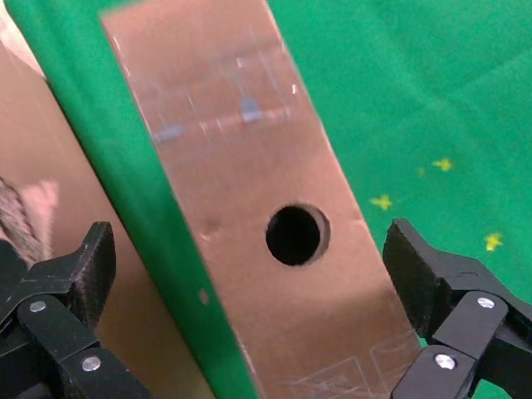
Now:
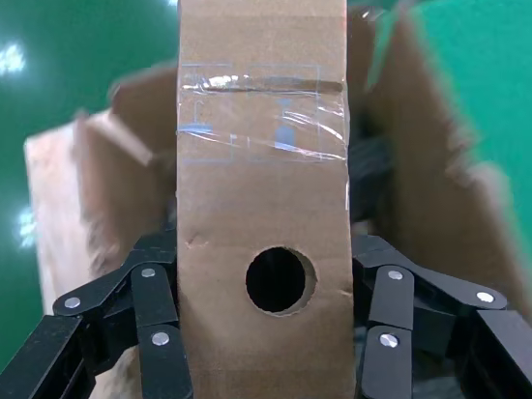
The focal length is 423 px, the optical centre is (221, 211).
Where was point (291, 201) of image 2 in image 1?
moved
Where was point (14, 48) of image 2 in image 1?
out of view
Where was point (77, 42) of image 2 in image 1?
out of view
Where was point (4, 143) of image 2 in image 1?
out of view
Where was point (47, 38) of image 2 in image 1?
out of view
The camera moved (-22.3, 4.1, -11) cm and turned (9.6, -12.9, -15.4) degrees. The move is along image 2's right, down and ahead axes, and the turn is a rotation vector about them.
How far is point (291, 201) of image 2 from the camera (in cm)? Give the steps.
Same point in image 1: it moved, so can't triangulate
Depth ≈ 13.0 cm
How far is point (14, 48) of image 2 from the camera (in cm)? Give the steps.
Same point in image 1: out of view, so can't triangulate
Depth ≈ 62.8 cm
